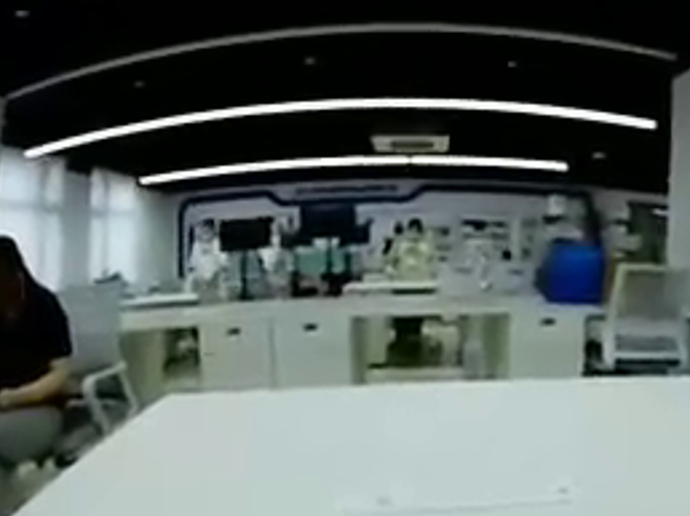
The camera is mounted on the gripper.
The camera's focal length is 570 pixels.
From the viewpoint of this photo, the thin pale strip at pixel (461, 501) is 0.55 m away.
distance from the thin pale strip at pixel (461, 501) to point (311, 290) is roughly 4.30 m
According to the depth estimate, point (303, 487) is 0.62 m from the camera.
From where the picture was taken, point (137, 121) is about 4.22 m away.
